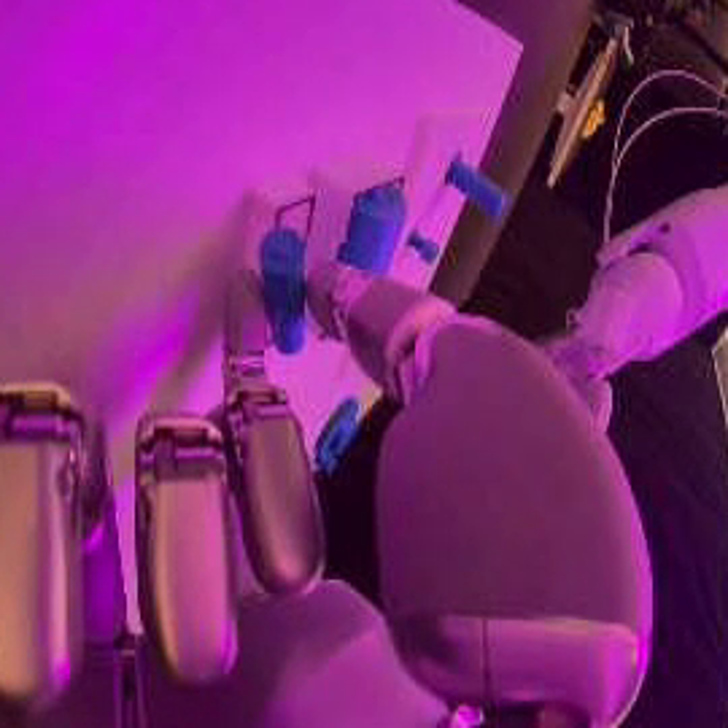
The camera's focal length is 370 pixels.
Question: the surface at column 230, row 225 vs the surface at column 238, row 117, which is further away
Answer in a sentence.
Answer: The surface at column 230, row 225 is the more distant one.

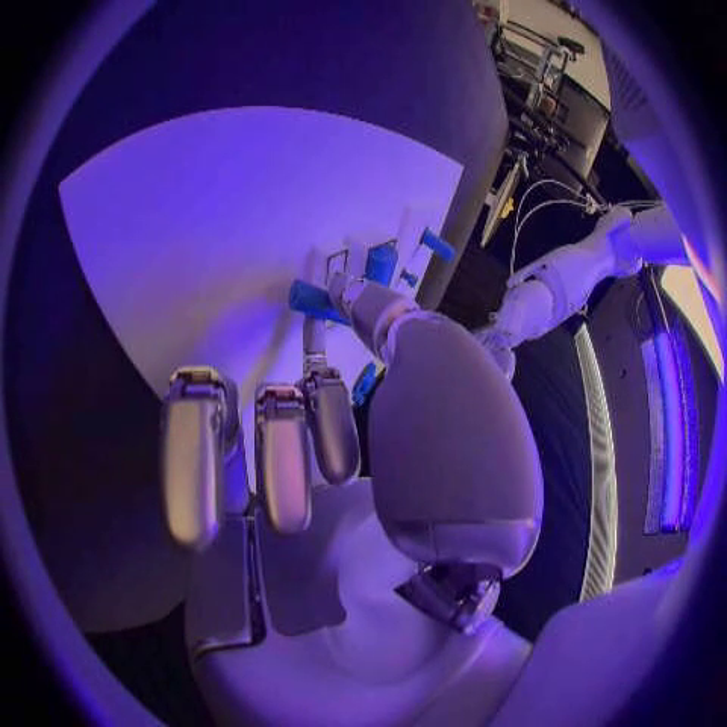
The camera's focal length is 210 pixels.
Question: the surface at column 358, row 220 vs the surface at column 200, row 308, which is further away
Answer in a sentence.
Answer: The surface at column 358, row 220 is the more distant one.

